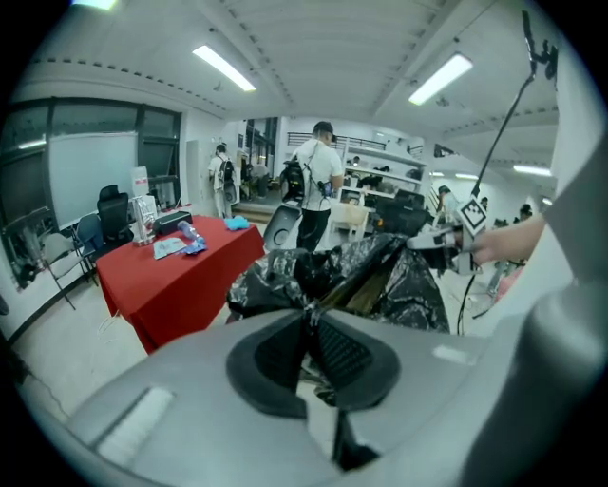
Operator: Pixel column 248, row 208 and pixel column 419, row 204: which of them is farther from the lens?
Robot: pixel column 248, row 208
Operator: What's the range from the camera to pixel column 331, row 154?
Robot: roughly 1.12 m
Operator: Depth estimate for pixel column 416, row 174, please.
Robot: roughly 2.65 m
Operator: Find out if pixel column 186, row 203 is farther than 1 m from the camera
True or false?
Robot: true
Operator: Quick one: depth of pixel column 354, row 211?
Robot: roughly 2.16 m
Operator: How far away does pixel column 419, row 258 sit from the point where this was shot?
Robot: roughly 0.25 m
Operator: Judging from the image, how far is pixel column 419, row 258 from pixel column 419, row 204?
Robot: roughly 1.40 m
